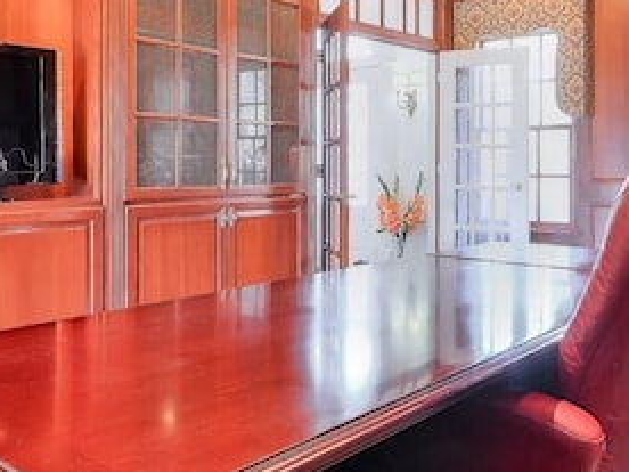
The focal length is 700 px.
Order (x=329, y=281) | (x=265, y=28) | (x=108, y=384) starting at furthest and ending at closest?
(x=265, y=28) → (x=329, y=281) → (x=108, y=384)

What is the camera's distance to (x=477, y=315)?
1.46 meters

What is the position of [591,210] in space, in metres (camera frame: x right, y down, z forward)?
(1.92, -0.18, 4.66)

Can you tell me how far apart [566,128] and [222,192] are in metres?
2.64

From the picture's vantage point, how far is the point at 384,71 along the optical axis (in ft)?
20.2

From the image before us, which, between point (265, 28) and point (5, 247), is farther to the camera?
point (265, 28)

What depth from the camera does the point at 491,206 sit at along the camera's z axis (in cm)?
499

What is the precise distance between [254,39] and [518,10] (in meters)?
2.24

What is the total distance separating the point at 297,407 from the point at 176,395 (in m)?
0.18

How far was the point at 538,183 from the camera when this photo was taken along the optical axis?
4960 mm

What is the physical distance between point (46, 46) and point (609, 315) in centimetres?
276

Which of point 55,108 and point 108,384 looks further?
point 55,108

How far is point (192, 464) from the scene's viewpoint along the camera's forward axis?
0.79 meters

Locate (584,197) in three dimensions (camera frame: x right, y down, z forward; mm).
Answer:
(1888, -275, 4687)

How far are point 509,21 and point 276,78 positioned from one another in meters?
2.09

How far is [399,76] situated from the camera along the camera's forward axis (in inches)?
242

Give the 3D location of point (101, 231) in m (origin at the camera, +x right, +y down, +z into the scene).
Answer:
(-0.89, -0.04, 3.08)

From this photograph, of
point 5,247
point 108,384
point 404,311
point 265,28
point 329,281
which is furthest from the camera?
point 265,28

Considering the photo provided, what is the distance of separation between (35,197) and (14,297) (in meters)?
0.51

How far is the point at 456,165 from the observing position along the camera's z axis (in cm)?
518

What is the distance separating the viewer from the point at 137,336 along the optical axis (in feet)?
4.45

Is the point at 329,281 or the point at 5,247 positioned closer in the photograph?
the point at 329,281

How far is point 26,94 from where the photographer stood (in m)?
2.99
